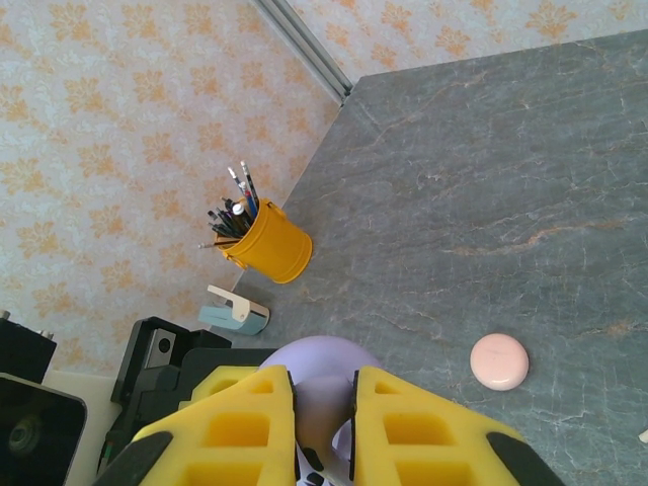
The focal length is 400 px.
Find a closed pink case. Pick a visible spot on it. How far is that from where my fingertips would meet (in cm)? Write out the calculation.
Where the fingertips would meet: pixel (329, 388), depth: about 9.3 cm
Closed pink case: pixel (498, 360), depth: about 34.6 cm
Ahead = object depth - fingertip depth = 34.6 - 9.3 = 25.3 cm
Right of the fingertips: about 15.0 cm
Down from the fingertips: about 7.1 cm
Distance = sqrt(ahead^2 + right^2 + down^2) = sqrt(25.3^2 + 15.0^2 + 7.1^2) = 30.3 cm
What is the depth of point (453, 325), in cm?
41.1
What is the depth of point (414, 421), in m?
0.071
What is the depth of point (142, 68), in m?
0.617
